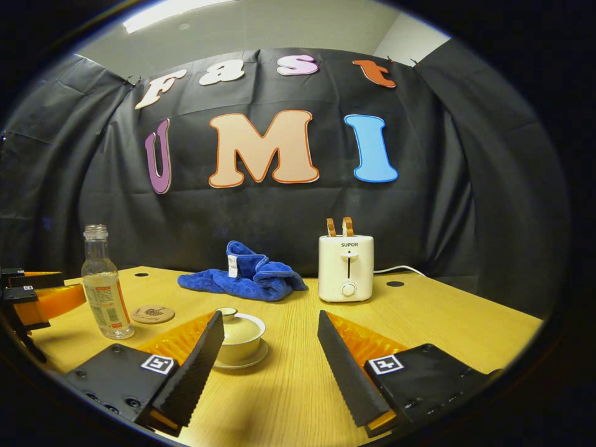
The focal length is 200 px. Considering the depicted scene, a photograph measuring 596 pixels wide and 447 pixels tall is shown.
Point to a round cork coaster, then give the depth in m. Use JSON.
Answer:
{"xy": [153, 315], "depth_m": 0.270}

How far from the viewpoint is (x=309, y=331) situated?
293 millimetres

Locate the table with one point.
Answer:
(435, 316)

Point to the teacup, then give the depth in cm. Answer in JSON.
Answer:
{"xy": [241, 335], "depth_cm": 17.8}

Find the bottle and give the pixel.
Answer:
[103, 284]

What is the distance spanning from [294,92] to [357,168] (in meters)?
0.439

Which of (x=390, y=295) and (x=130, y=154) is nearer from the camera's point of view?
(x=390, y=295)

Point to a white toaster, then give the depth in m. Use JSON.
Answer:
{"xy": [346, 267], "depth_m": 0.410}

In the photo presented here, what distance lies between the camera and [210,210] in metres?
0.659

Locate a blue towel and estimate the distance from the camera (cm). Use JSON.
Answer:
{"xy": [247, 275], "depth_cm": 53.0}

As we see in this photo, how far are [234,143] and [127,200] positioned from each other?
56.8 centimetres

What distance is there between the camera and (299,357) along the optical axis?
213mm

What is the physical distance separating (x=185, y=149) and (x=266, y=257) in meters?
0.578

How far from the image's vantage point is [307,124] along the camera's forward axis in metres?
0.647

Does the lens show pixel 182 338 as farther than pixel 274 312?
No

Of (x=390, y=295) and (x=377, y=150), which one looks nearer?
(x=390, y=295)

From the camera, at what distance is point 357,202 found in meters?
0.647

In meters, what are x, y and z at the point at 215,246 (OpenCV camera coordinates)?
(-0.293, 0.092, 0.667)

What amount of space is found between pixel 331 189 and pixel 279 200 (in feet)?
0.586

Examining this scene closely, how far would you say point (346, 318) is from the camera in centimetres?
33.7

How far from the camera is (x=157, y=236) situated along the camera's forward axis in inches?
25.97

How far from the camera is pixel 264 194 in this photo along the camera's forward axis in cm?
65.5

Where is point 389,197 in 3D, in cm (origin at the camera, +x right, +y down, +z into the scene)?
(31.8, -10.3, 63.8)
